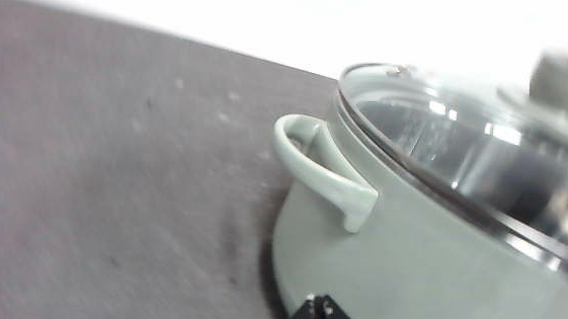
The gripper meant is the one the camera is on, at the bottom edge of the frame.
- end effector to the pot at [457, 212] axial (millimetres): 62
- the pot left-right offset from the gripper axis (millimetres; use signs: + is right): +56
